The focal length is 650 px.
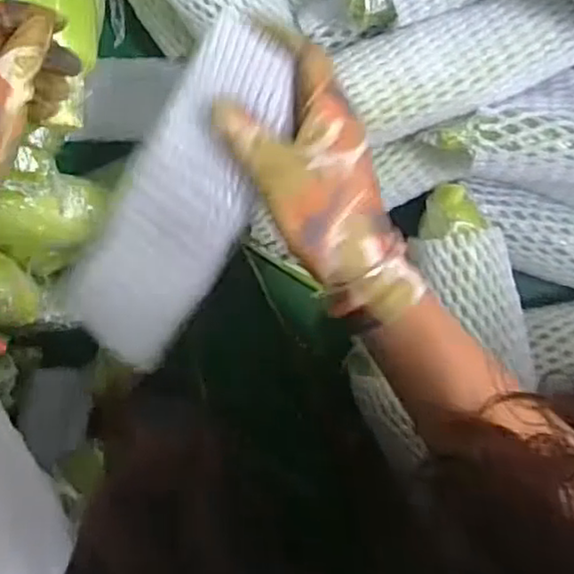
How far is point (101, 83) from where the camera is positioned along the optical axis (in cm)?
48.1

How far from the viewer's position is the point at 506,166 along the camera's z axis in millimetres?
426

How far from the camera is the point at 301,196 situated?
324 mm

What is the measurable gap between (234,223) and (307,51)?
0.103 meters

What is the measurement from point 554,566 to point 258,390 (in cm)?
23.4

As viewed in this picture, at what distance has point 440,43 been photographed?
0.398 meters

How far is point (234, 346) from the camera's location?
57.9cm

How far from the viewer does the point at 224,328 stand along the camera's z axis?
1.883 ft

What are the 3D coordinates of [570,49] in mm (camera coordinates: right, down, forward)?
(178, -153, 405)

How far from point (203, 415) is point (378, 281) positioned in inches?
11.65

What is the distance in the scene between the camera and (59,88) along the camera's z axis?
0.352 metres

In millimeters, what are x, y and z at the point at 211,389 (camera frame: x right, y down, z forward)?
(-67, 79, 582)

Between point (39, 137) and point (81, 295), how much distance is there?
12.6cm

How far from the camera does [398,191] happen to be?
19.09 inches

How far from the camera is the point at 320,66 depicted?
32.7 centimetres

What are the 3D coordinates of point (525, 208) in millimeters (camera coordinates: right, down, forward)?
(182, -67, 524)
